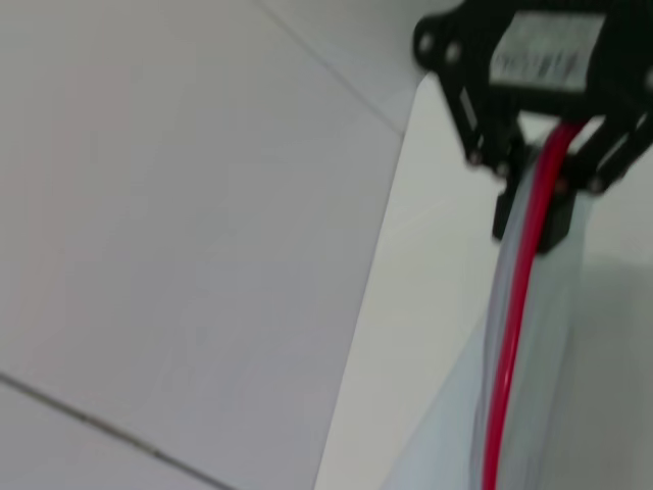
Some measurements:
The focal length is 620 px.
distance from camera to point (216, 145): 39 cm.
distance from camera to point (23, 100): 33 cm.
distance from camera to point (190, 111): 39 cm.
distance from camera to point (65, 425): 32 cm.
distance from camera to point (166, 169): 37 cm.
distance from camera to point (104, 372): 34 cm.
